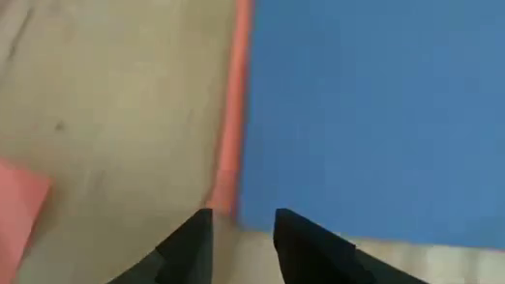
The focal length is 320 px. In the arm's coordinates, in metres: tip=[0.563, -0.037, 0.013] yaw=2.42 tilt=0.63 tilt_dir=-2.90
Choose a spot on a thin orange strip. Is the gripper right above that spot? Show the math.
Thin orange strip: pixel (231, 126)
Going straight down, the gripper lands at: (222, 227)
Gap right in the image ≈ 0.003 m
Gap up in the image ≈ 0.042 m
Image right, in the arm's axes = (cos(yaw), sin(yaw)) = (cos(2.42), sin(2.42)) = (-0.751, 0.661)
Image up, in the arm's axes = (-sin(yaw), cos(yaw)) = (-0.661, -0.751)
Move = gap right × image right + gap up × image up = 0.003 × (-0.751, 0.661) + 0.042 × (-0.661, -0.751) = (-0.030, -0.030) m
Goal = tip + move = (0.563, -0.037) + (-0.030, -0.030) = (0.533, -0.067) m
Length of the move = √((-0.030)² + (-0.030)²) = 0.042 m
Lined up (within 0.02 m)? 0.042 ≥ 0.02, so no
